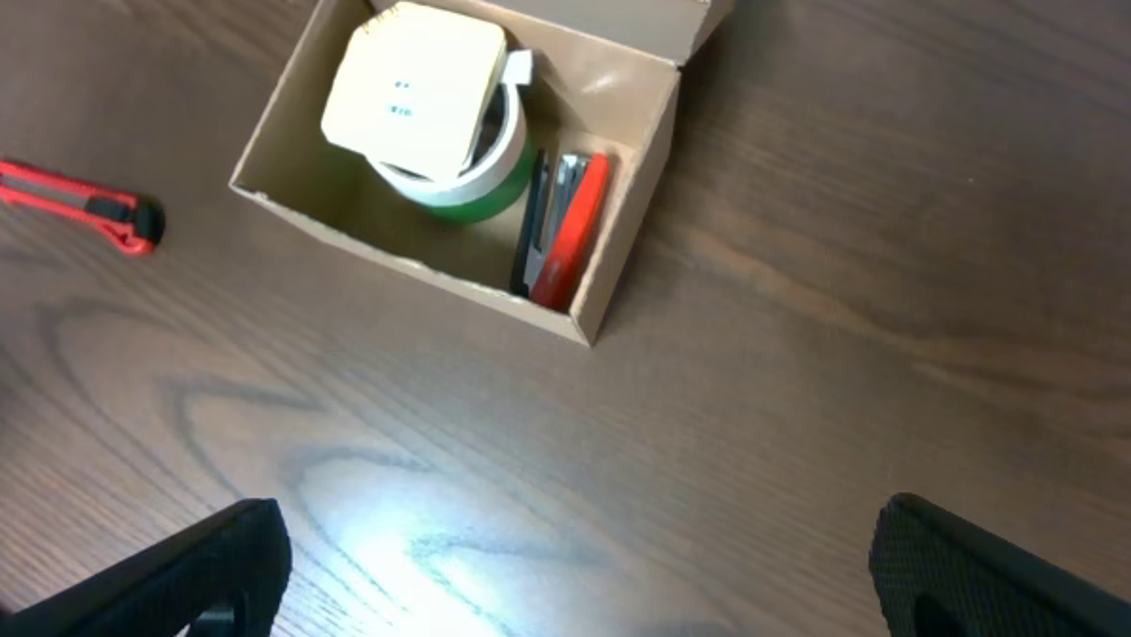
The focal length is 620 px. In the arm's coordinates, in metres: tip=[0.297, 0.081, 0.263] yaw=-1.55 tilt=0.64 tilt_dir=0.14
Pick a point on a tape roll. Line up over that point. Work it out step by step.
Tape roll: pixel (464, 198)
Going straight down, the gripper lands at: (618, 475)
Gap right in the picture ≈ -0.083 m
Gap up in the picture ≈ 0.149 m
Picture right, in the arm's axes = (cos(yaw), sin(yaw)) = (cos(-1.55), sin(-1.55)) = (0.021, -1.000)
Picture up, in the arm's axes = (-sin(yaw), cos(yaw)) = (1.000, 0.021)
Move = gap right × picture right + gap up × picture up = -0.083 × (0.021, -1.000) + 0.149 × (1.000, 0.021) = (0.147, 0.086) m
Target = tip + move = (0.297, 0.081) + (0.147, 0.086) = (0.444, 0.167) m
Length of the move = √(0.147² + 0.086²) = 0.170 m
Lined up before moving (within 0.02 m)? 0.170 ≥ 0.02, so no
